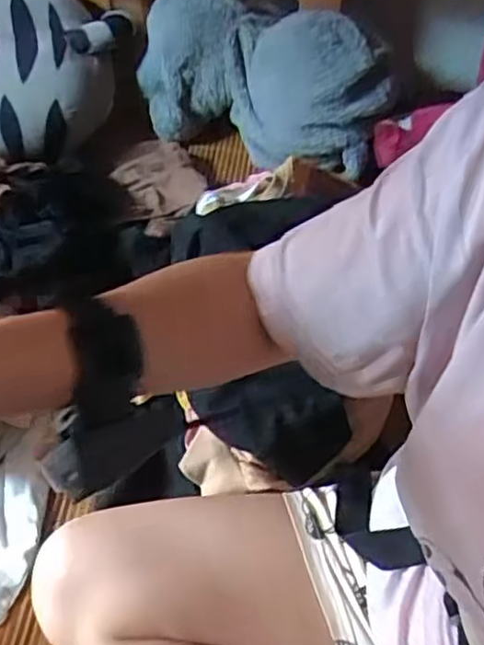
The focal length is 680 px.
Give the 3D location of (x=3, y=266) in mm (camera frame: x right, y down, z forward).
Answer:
(-256, -59, 712)

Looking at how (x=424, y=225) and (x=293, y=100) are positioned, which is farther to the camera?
(x=293, y=100)

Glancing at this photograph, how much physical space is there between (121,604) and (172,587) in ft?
0.139

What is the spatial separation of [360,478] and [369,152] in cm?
53.7

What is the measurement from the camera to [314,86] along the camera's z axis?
926 mm

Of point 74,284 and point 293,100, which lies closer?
point 74,284

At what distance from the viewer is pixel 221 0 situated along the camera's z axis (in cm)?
101.7

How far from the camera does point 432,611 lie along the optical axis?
0.448 m

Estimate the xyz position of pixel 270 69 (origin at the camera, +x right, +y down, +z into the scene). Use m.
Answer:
(0.037, -0.346, 0.949)

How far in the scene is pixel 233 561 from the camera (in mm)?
548

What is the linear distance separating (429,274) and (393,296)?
24mm

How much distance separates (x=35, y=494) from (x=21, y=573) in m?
0.081

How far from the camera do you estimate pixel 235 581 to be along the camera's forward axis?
1.781 feet

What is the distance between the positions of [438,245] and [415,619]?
30.0cm

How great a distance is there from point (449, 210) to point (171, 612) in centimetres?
38.8

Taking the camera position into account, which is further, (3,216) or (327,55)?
(327,55)

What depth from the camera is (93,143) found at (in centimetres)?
101.7

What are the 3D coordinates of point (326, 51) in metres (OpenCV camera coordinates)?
(0.110, -0.357, 0.919)

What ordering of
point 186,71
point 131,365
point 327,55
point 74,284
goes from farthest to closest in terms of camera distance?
point 186,71
point 327,55
point 74,284
point 131,365

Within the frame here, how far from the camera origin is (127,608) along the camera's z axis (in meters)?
0.519

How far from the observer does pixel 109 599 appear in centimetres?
51.8

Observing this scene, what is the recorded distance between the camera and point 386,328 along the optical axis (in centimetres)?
34.8

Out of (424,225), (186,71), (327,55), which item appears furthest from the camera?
(186,71)
